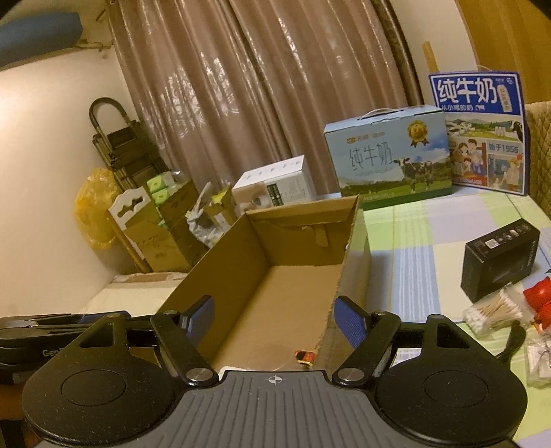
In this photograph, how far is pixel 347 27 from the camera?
0.980m

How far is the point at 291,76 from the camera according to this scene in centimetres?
125.9

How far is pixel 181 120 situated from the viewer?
1584mm

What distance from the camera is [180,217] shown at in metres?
1.233

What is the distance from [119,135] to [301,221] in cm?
179.3

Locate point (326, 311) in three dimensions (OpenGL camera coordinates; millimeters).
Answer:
(77, -109, -371)

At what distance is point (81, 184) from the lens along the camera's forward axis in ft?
4.247

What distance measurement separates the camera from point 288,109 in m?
1.353

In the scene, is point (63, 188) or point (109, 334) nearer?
point (109, 334)

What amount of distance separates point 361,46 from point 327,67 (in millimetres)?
240

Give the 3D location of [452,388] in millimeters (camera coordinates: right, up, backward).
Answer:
(43, -37, -43)

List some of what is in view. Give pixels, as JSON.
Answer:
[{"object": "black box", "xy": [499, 265]}]

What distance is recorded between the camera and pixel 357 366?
6.0cm

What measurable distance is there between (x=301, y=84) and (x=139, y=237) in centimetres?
121.0

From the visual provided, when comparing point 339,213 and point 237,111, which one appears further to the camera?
point 237,111

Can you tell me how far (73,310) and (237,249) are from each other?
1.442 m

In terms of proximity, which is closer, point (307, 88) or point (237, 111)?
point (307, 88)

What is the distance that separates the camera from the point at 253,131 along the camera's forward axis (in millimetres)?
1520
